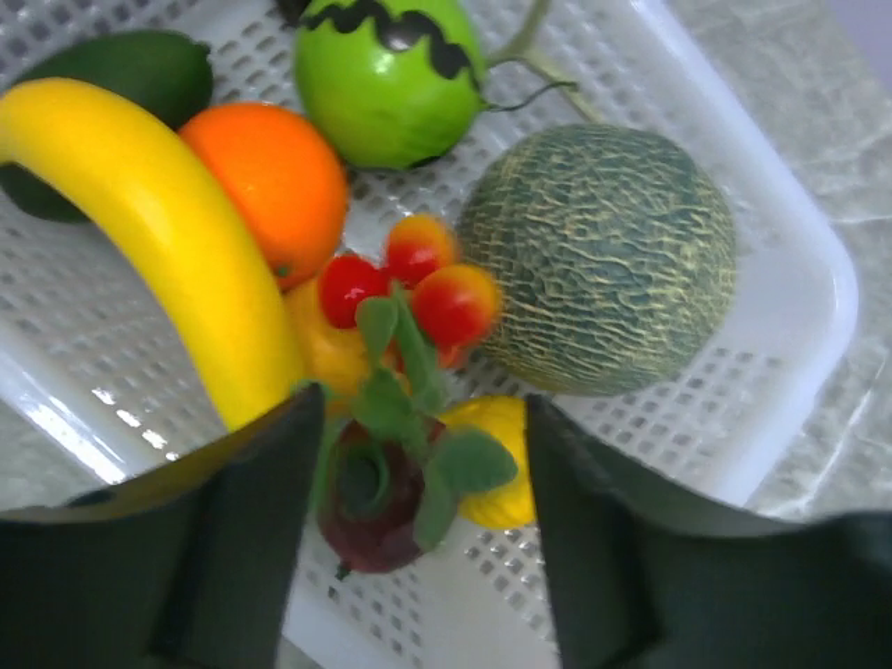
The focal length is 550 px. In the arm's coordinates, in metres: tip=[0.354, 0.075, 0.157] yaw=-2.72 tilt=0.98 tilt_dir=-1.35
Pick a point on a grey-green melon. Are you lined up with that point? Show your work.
Grey-green melon: at (600, 258)
Where the gripper would land, going straight down: (354, 390)
Error right in the picture ≈ 0.066 m
Error up in the picture ≈ 0.048 m
Picture right, in the arm's axes = (cos(yaw), sin(yaw)) = (cos(-2.72), sin(-2.72)) = (-0.912, -0.409)
Picture up, in the arm's axes = (-sin(yaw), cos(yaw)) = (0.409, -0.912)
Move = error right * picture right + error up * picture up = 0.066 * (-0.912, -0.409) + 0.048 * (0.409, -0.912) = (-0.041, -0.071) m
Target = tip + move = (0.354, 0.075) + (-0.041, -0.071) = (0.313, 0.004) m
Length of the move = sqrt((-0.041)^2 + (-0.071)^2) = 0.082 m
Lined up (within 0.02 m)? 0.082 >= 0.02, so no
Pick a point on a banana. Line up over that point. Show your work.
Banana: at (152, 239)
Where the gripper would land, going straight down: (354, 390)
Error right in the picture ≈ -0.077 m
Error up in the picture ≈ 0.049 m
Picture right, in the arm's axes = (cos(yaw), sin(yaw)) = (cos(-2.72), sin(-2.72)) = (-0.912, -0.409)
Picture up, in the arm's axes = (-sin(yaw), cos(yaw)) = (0.409, -0.912)
Move = error right * picture right + error up * picture up = -0.077 * (-0.912, -0.409) + 0.049 * (0.409, -0.912) = (0.090, -0.013) m
Target = tip + move = (0.354, 0.075) + (0.090, -0.013) = (0.444, 0.062) m
Length of the move = sqrt(0.090^2 + (-0.013)^2) = 0.091 m
Lined up before the move (within 0.02 m)? 0.091 >= 0.02, so no
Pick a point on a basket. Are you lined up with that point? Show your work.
Basket: at (823, 279)
Where the gripper would land, going straight down: (354, 390)
Error right in the picture ≈ 0.190 m
Error up in the picture ≈ 0.052 m
Picture right, in the arm's axes = (cos(yaw), sin(yaw)) = (cos(-2.72), sin(-2.72)) = (-0.912, -0.409)
Picture up, in the arm's axes = (-sin(yaw), cos(yaw)) = (0.409, -0.912)
Move = error right * picture right + error up * picture up = 0.190 * (-0.912, -0.409) + 0.052 * (0.409, -0.912) = (-0.152, -0.125) m
Target = tip + move = (0.354, 0.075) + (-0.152, -0.125) = (0.202, -0.050) m
Length of the move = sqrt((-0.152)^2 + (-0.125)^2) = 0.197 m
Lined up (within 0.02 m)? 0.197 >= 0.02, so no
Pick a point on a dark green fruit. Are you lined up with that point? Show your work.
Dark green fruit: at (126, 78)
Where the gripper would land, going straight down: (354, 390)
Error right in the picture ≈ -0.099 m
Error up in the picture ≈ 0.121 m
Picture right, in the arm's axes = (cos(yaw), sin(yaw)) = (cos(-2.72), sin(-2.72)) = (-0.912, -0.409)
Picture up, in the arm's axes = (-sin(yaw), cos(yaw)) = (0.409, -0.912)
Move = error right * picture right + error up * picture up = -0.099 * (-0.912, -0.409) + 0.121 * (0.409, -0.912) = (0.140, -0.070) m
Target = tip + move = (0.354, 0.075) + (0.140, -0.070) = (0.494, 0.005) m
Length of the move = sqrt(0.140^2 + (-0.070)^2) = 0.157 m
Lined up (within 0.02 m)? 0.157 >= 0.02, so no
